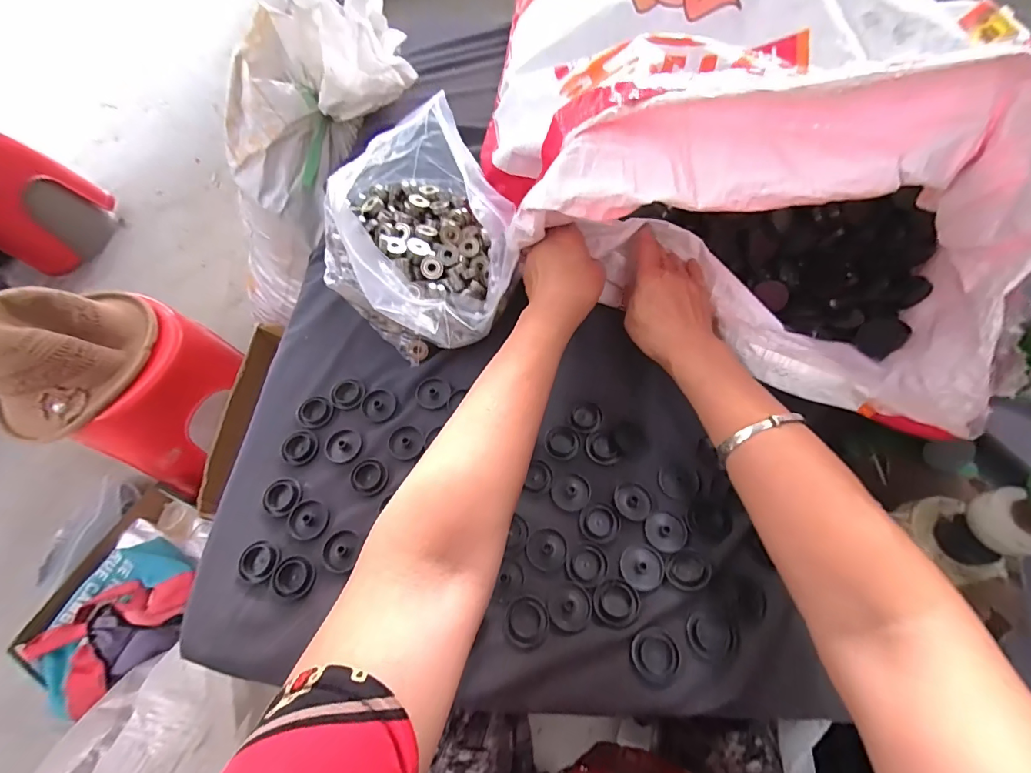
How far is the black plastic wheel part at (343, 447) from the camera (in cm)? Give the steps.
Edges: (325, 447), (361, 447)
True span ≈ 3.4 cm
Apparent span = 361 - 325 = 36 px
Focal length ≈ 440 px
Depth = focal length · true span / apparent span = 440 · 3.4 / 36 = 41.6 cm
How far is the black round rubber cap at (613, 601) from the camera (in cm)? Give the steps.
Edges: (616, 580), (616, 628)
True span ≈ 3.7 cm
Apparent span = 628 - 580 = 48 px
Depth = focal length · true span / apparent span = 440 · 3.7 / 48 = 33.9 cm
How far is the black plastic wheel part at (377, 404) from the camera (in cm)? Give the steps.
Edges: (361, 406), (396, 406)
True span ≈ 3.4 cm
Apparent span = 396 - 361 = 35 px
Depth = focal length · true span / apparent span = 440 · 3.4 / 35 = 42.7 cm
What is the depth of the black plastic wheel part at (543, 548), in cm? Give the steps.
Edges: (545, 529), (545, 572)
True span ≈ 3.5 cm
Apparent span = 572 - 529 = 43 px
Depth = focal length · true span / apparent span = 440 · 3.5 / 43 = 35.8 cm
